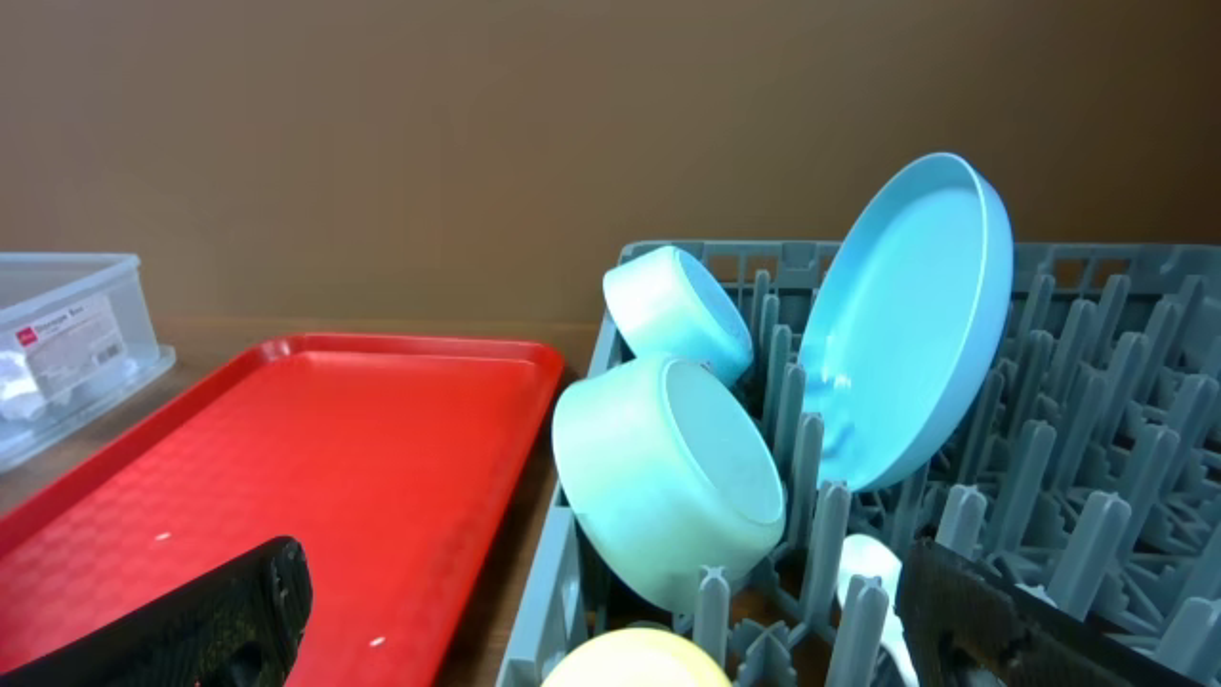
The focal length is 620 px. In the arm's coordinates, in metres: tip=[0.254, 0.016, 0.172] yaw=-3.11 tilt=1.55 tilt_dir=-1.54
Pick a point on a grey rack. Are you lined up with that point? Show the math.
Grey rack: at (1105, 516)
Where the gripper would land, going straight down: below the image
Error right in the image: about 0.195 m
Error up in the image: about 0.120 m
Image right, in the arm's axes = (cos(yaw), sin(yaw)) = (cos(-3.11), sin(-3.11)) = (-1.000, -0.032)
Image up, in the arm's axes = (-sin(yaw), cos(yaw)) = (0.032, -1.000)
Move = error right * image right + error up * image up = 0.195 * (-1.000, -0.032) + 0.120 * (0.032, -1.000) = (-0.191, -0.126) m
Goal = tip + move = (0.254, 0.016) + (-0.191, -0.126) = (0.063, -0.110) m
Distance to move = sqrt((-0.191)^2 + (-0.126)^2) = 0.229 m
Lined up (within 0.02 m)? 0.229 >= 0.02, so no
